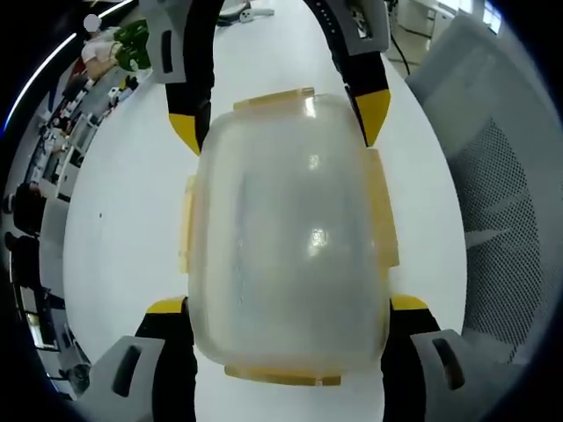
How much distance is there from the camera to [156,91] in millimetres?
349

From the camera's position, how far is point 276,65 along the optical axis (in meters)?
0.246

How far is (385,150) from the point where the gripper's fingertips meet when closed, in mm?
160

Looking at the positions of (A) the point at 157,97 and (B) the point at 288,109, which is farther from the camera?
(A) the point at 157,97

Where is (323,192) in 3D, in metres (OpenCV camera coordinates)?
(0.020, -0.011, 0.098)

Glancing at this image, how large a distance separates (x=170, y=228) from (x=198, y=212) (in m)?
0.123

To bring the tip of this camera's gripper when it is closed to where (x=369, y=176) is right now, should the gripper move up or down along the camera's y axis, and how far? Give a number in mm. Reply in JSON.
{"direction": "up", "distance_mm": 70}

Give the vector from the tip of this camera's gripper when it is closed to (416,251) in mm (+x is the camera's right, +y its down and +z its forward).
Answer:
(118, -16, 10)

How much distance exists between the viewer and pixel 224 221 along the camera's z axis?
0.345 ft

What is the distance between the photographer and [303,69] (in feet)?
0.754

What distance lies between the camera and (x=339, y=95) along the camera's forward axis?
199 millimetres

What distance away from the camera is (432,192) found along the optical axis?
0.143 meters

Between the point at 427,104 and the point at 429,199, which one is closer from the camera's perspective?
the point at 429,199

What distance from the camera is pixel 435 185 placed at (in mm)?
144

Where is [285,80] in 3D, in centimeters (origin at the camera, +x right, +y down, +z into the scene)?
(-0.1, -19.5, 22.7)

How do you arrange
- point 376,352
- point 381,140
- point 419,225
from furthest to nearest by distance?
point 381,140
point 419,225
point 376,352

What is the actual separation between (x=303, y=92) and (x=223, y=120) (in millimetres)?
63

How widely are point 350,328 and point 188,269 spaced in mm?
93

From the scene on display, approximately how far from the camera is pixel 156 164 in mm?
235

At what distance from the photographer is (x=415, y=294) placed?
0.124 meters

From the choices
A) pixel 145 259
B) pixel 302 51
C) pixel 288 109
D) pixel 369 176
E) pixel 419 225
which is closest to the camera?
pixel 369 176

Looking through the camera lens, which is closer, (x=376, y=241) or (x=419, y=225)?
(x=376, y=241)

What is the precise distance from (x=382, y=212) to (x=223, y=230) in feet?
0.290

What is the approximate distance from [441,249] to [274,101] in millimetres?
192

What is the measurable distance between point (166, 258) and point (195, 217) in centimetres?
12.6

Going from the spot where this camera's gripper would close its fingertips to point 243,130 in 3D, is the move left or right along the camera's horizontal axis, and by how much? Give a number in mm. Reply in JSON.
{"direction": "left", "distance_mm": 28}

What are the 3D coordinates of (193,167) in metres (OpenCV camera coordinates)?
(-0.116, -0.056, 0.211)
